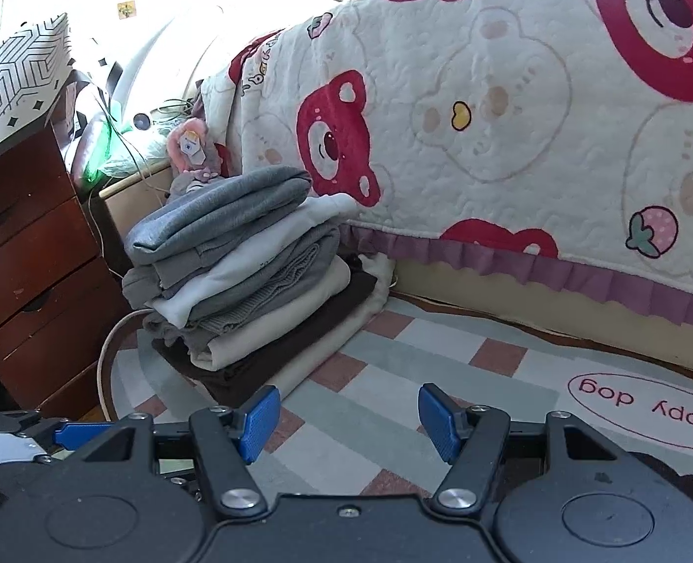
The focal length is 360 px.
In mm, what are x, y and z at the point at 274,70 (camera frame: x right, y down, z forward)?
(-154, -460, 697)

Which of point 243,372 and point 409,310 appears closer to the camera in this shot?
point 243,372

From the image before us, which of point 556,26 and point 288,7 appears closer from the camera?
point 556,26

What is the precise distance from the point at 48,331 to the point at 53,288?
0.09 meters

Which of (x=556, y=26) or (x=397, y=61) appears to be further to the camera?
(x=397, y=61)

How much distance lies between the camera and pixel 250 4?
1161 mm

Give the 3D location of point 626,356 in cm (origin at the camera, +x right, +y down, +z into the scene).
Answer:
(38.7, 9.4, 39.5)

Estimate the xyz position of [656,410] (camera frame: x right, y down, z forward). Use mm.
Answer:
(376, 145, 308)

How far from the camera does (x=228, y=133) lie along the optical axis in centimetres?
89.0

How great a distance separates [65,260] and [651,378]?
3.260ft

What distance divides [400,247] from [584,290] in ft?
1.01

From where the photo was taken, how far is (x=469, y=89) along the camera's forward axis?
0.42 metres

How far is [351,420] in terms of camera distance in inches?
17.74

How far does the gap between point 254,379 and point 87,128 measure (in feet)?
2.58

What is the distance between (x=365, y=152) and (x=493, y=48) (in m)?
0.28

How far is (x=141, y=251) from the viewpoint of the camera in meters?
0.38

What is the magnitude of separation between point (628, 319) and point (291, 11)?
1.62 metres

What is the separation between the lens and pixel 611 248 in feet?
1.20

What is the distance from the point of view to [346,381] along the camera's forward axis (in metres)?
0.52

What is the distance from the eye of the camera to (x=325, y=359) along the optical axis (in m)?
0.57

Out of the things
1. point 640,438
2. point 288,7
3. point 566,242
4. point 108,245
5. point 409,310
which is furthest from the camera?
point 288,7

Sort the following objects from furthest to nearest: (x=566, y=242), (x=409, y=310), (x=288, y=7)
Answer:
(x=288, y=7), (x=409, y=310), (x=566, y=242)

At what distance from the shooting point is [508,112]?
394mm
